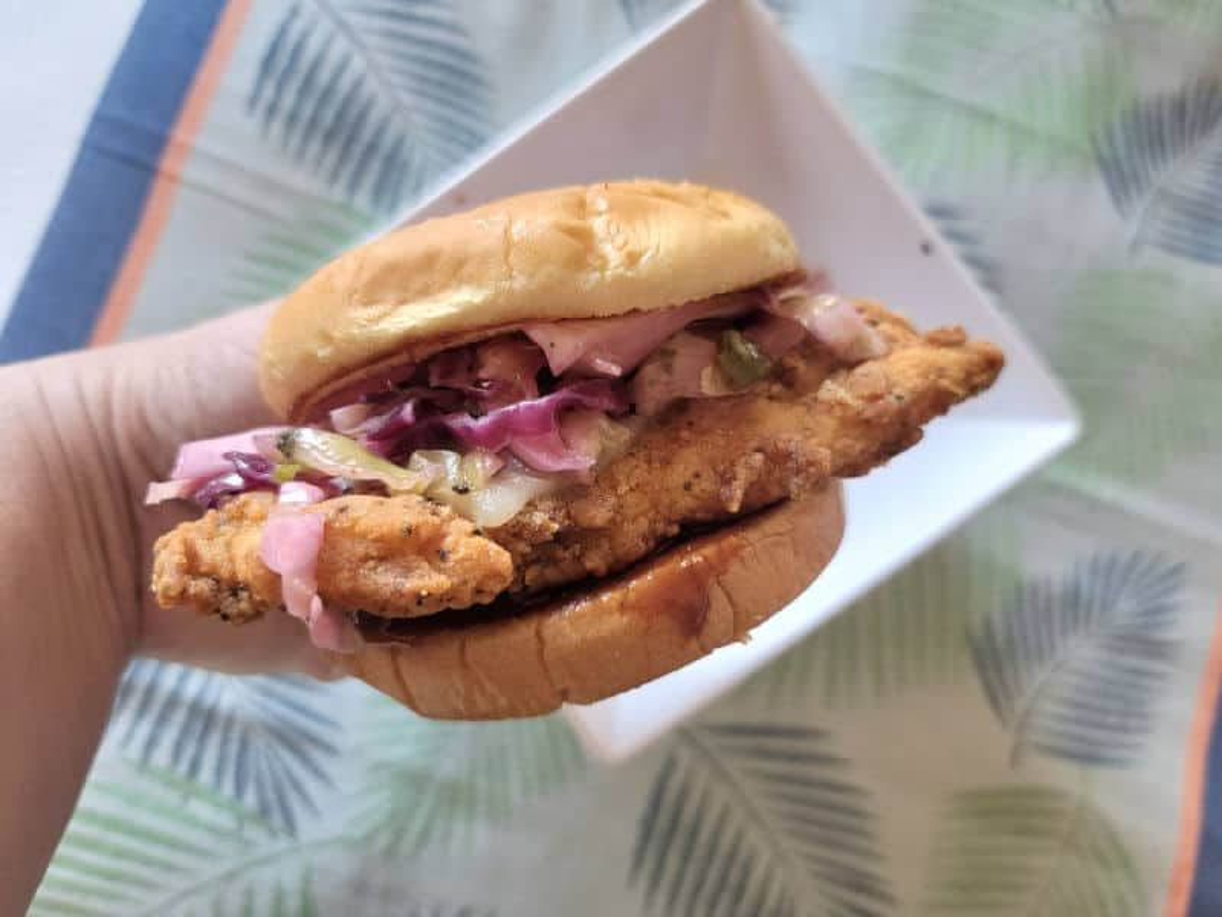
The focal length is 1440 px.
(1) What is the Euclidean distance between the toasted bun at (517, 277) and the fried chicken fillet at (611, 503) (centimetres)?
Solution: 5.0 cm
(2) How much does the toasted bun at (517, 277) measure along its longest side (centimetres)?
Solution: 10.1 cm
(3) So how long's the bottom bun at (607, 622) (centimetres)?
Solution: 9.7 cm
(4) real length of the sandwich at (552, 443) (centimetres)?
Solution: 17.4 cm
